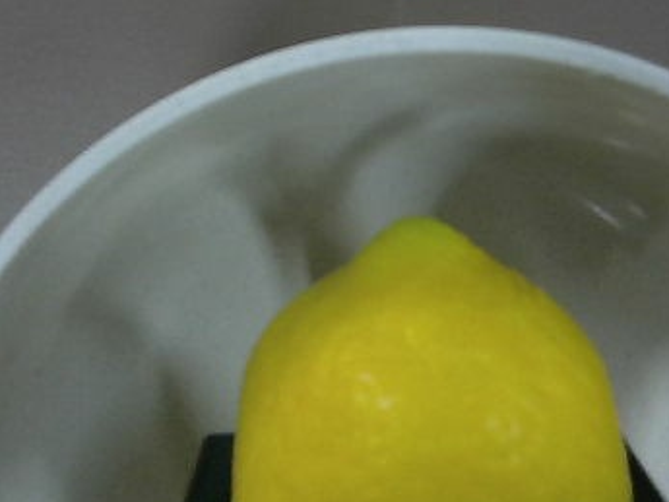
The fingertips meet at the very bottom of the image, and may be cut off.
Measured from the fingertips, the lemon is 5 centimetres away.
